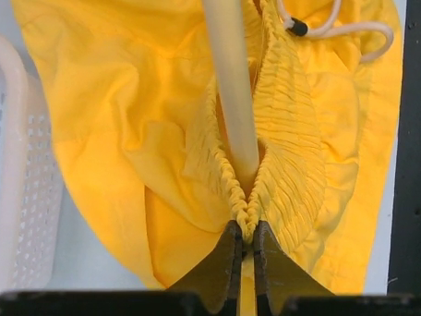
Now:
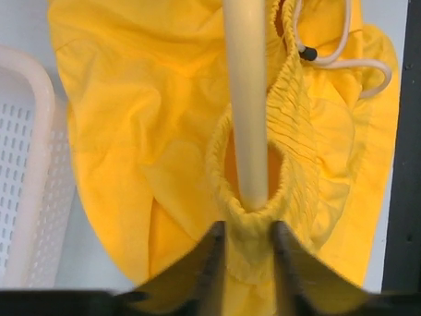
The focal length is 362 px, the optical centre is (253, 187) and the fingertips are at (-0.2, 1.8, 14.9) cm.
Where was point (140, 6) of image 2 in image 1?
out of view
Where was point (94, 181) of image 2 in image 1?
[78, 170]
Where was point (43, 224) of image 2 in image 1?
[31, 213]
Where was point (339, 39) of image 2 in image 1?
[332, 4]
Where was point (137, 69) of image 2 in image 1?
[112, 47]
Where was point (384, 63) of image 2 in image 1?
[385, 23]
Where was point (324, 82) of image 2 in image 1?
[324, 52]
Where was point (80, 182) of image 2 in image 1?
[64, 172]
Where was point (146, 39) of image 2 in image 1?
[120, 13]
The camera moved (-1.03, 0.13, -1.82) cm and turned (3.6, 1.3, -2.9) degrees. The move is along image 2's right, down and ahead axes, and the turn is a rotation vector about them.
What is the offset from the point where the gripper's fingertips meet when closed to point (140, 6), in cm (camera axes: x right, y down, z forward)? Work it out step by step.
In image 1: out of view, so can't triangulate
Estimated depth ≈ 25.4 cm
Right of the camera = (x - centre x) × depth / focal length = (140 - 253) × 25.4 / 362 = -7.9 cm
Down from the camera = (y - centre y) × depth / focal length = (6 - 187) × 25.4 / 362 = -12.7 cm
From the fingertips = (right, down, depth) - fingertips = (-7.9, -12.7, 25.4) - (-0.2, 1.8, 14.9) = (-7.7, -14.5, 10.5) cm
If I closed now, would that point be between the fingertips? no
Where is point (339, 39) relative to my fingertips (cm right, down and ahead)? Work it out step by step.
In image 1: (332, 4)
Lens distortion: small
Without the rotation = (332, 4) rotated by (-3.6, -1.3, 2.9) degrees = (330, 36)
Shift in x = 330 - 339 = -9 px, too small to triangulate
Estimated depth ≈ 27.4 cm
Right of the camera = (x - centre x) × depth / focal length = (339 - 253) × 27.4 / 362 = 6.5 cm
Down from the camera = (y - centre y) × depth / focal length = (39 - 187) × 27.4 / 362 = -11.2 cm
From the fingertips = (right, down, depth) - fingertips = (6.5, -11.2, 27.4) - (-0.2, 1.8, 14.9) = (6.7, -13.0, 12.5) cm
If I closed now, would that point be between the fingertips? no
